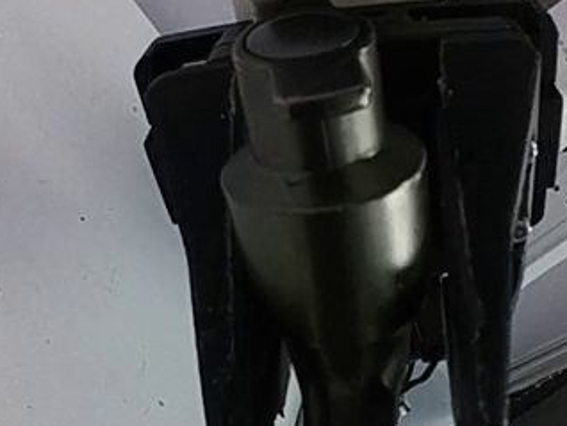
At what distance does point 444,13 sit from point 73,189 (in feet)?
1.218

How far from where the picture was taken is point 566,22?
62.2cm

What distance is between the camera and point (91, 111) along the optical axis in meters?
0.514

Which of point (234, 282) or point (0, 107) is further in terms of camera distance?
point (0, 107)

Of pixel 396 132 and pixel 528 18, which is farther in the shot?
pixel 528 18

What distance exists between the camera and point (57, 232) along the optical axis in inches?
16.16

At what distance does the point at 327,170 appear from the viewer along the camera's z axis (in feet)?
0.281

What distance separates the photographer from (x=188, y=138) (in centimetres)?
11.8

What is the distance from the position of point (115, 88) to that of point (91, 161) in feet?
0.362

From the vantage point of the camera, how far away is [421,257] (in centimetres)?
8.9

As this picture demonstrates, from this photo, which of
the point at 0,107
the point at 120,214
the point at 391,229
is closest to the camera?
the point at 391,229

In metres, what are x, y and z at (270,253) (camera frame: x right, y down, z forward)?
(-0.002, 0.006, 0.086)

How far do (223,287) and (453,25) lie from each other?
2.89 inches

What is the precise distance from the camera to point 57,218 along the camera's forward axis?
0.416 m

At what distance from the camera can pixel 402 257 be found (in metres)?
0.086

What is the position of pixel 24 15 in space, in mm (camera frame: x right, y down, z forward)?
(-236, -181, 500)

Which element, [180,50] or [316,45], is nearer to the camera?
[316,45]

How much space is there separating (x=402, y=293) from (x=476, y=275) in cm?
1.8

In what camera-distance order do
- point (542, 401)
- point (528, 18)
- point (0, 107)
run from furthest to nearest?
point (542, 401)
point (0, 107)
point (528, 18)

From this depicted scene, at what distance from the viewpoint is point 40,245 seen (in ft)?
1.281

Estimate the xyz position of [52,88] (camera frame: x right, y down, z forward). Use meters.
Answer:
(-0.196, -0.107, 0.485)

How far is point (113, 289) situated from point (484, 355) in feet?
1.207

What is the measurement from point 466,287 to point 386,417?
26 millimetres
